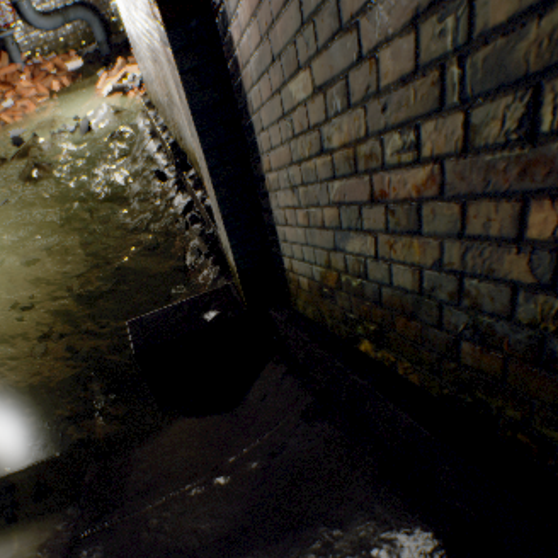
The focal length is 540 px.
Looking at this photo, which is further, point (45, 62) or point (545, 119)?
point (45, 62)

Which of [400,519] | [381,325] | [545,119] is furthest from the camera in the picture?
[381,325]

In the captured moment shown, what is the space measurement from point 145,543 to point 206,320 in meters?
1.39

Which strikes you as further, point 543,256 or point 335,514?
point 335,514

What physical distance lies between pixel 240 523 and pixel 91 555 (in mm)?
755

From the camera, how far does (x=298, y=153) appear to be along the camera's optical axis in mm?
2006

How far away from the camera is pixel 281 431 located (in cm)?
233

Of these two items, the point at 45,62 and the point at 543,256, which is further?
the point at 45,62

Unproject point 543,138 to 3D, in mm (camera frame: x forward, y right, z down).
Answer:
(887, 372, -197)

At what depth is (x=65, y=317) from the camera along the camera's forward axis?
5.04m

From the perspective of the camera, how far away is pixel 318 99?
165 cm

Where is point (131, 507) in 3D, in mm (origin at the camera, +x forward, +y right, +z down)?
(2449, -709, 1102)

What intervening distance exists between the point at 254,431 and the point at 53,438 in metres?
2.12

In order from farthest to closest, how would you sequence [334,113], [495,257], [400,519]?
[334,113] → [400,519] → [495,257]

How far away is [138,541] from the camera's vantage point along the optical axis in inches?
85.0

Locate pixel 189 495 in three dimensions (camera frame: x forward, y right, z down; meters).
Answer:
(2.34, -0.41, 0.98)

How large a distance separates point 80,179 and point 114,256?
1.69 meters

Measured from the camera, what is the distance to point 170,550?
2015 mm

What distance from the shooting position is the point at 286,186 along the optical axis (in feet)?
7.57

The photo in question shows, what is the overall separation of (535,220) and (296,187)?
1287 millimetres

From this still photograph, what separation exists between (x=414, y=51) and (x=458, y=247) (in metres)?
0.39

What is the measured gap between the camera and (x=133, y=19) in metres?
5.61

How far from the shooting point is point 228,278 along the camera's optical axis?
425cm
